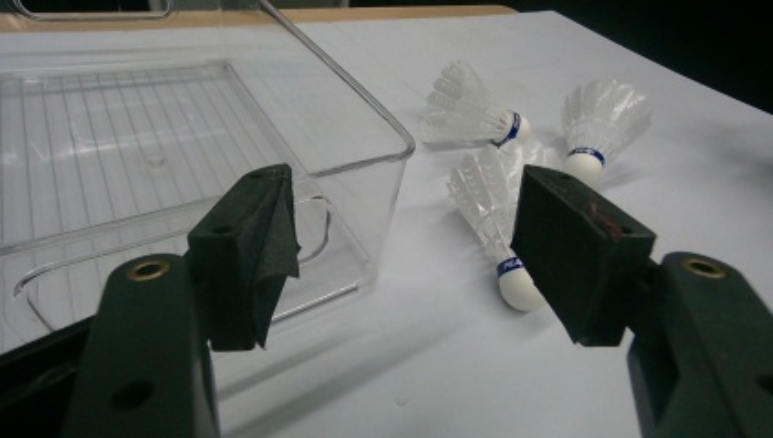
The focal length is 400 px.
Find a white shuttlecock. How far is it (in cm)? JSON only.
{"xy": [608, 112], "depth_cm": 28.3}
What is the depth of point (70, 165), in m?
0.213
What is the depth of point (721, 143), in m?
0.384
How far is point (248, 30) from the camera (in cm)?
26.4
